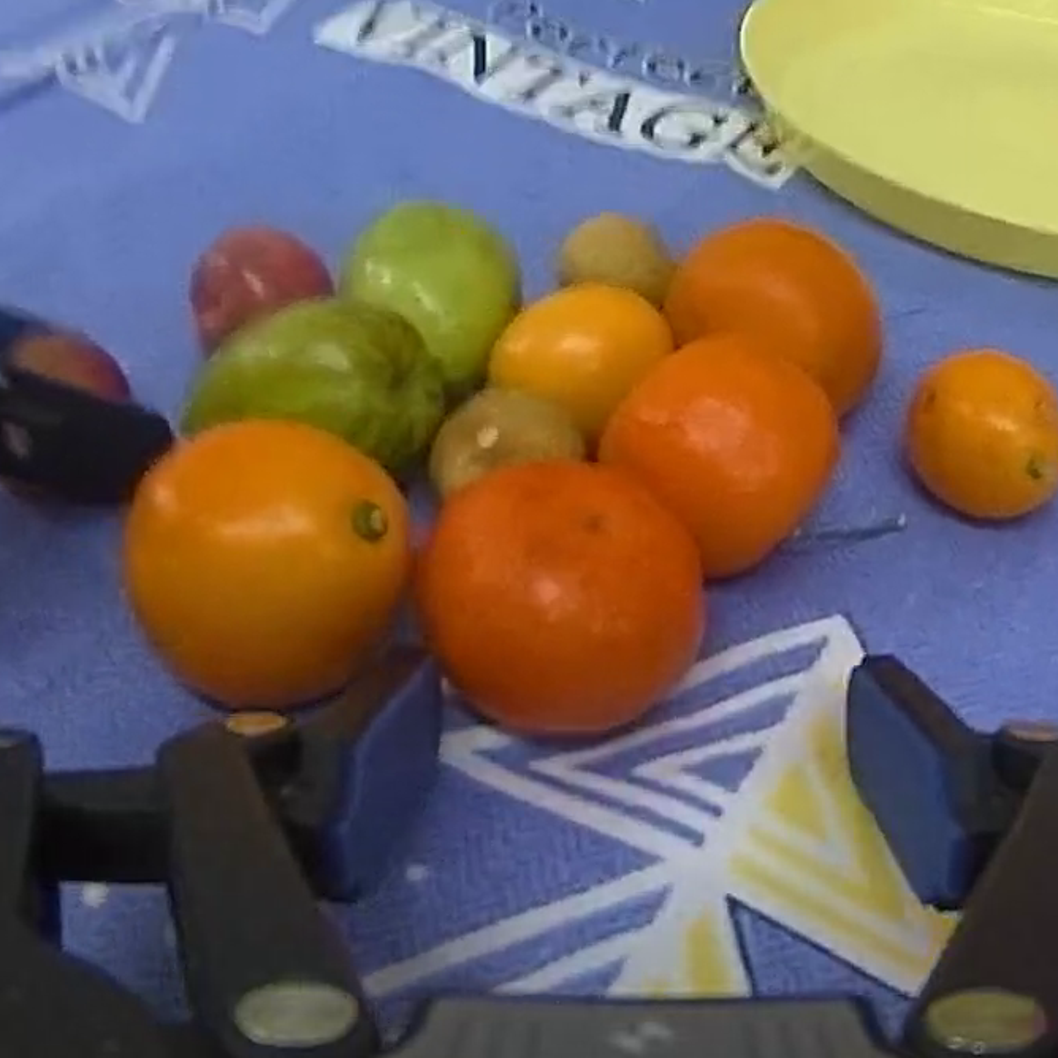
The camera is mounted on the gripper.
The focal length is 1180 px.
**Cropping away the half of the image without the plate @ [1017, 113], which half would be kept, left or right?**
right

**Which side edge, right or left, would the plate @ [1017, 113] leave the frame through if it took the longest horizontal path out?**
left

